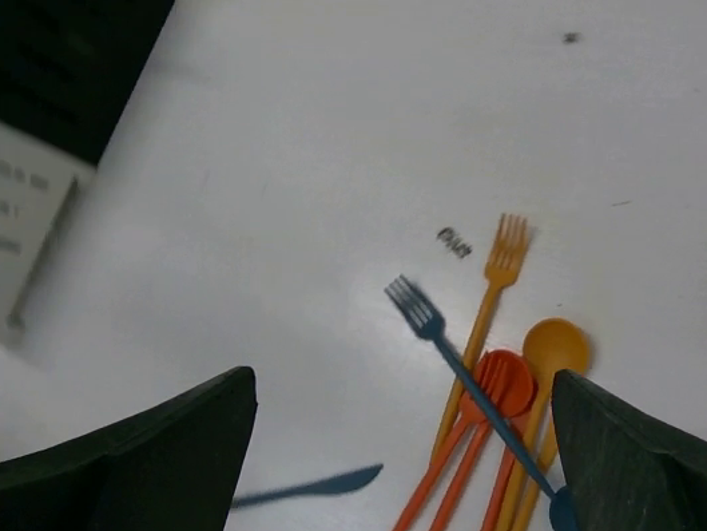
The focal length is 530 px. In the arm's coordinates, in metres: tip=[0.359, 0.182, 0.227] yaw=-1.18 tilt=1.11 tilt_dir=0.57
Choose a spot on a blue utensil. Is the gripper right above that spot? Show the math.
Blue utensil: pixel (344, 483)
Going straight down, the gripper lands at: (521, 403)
Gap right in the picture ≈ -0.129 m
Gap up in the picture ≈ -0.055 m
Picture right, in the arm's axes = (cos(yaw), sin(yaw)) = (cos(-1.18), sin(-1.18)) = (0.381, -0.925)
Picture up, in the arm's axes = (-sin(yaw), cos(yaw)) = (0.925, 0.381)
Move = gap right × picture right + gap up × picture up = -0.129 × (0.381, -0.925) + (-0.055) × (0.925, 0.381) = (-0.100, 0.098) m
Target = tip + move = (0.359, 0.182) + (-0.100, 0.098) = (0.259, 0.280) m
Distance to move = √((-0.100)² + 0.098²) = 0.140 m
Lined up (within 0.02 m)? 0.140 ≥ 0.02, so no
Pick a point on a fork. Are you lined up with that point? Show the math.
Fork: pixel (424, 316)
Going straight down, the gripper lands at: (521, 403)
Gap right in the picture ≈ -0.067 m
Gap up in the picture ≈ 0.061 m
Picture right, in the arm's axes = (cos(yaw), sin(yaw)) = (cos(-1.18), sin(-1.18)) = (0.381, -0.925)
Picture up, in the arm's axes = (-sin(yaw), cos(yaw)) = (0.925, 0.381)
Move = gap right × picture right + gap up × picture up = -0.067 × (0.381, -0.925) + 0.061 × (0.925, 0.381) = (0.031, 0.085) m
Target = tip + move = (0.359, 0.182) + (0.031, 0.085) = (0.390, 0.267) m
Distance to move = √(0.031² + 0.085²) = 0.090 m
Lined up (within 0.02 m)? 0.090 ≥ 0.02, so no
